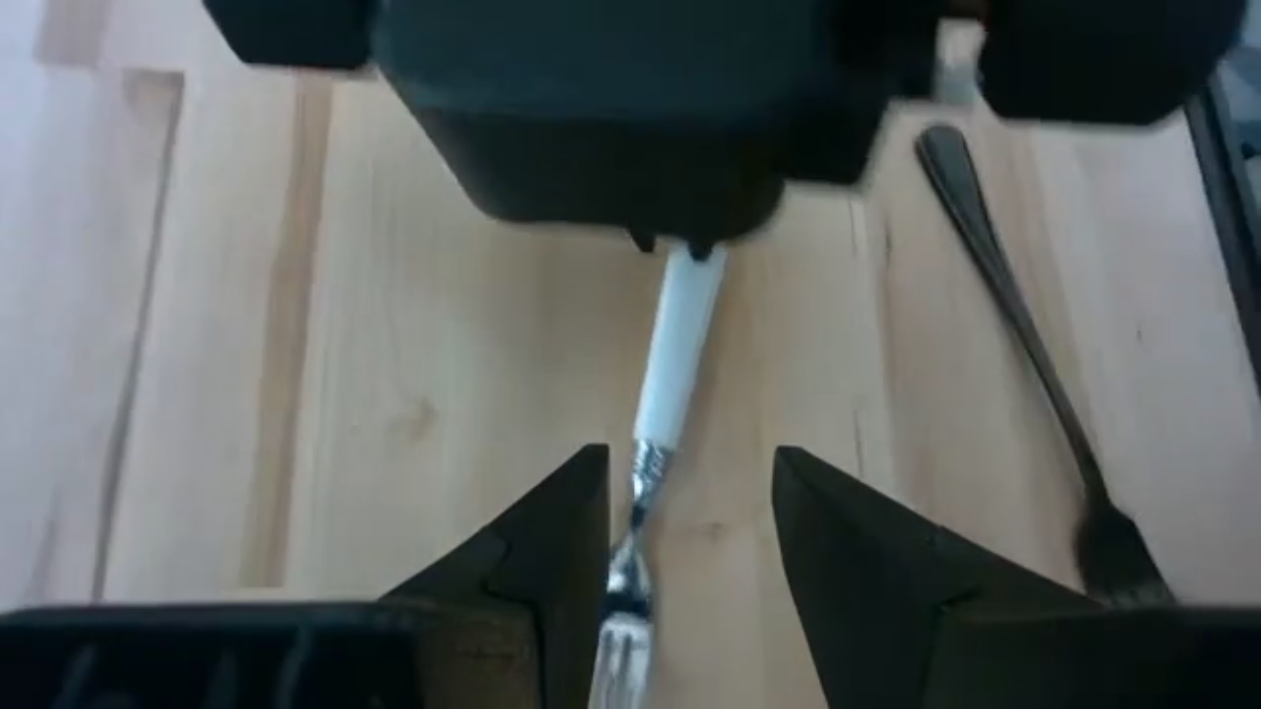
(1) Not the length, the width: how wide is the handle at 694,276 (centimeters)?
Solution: 1.5 cm
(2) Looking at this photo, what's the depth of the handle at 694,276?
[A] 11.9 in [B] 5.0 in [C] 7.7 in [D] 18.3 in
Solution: C
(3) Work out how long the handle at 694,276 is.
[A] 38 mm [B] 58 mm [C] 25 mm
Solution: B
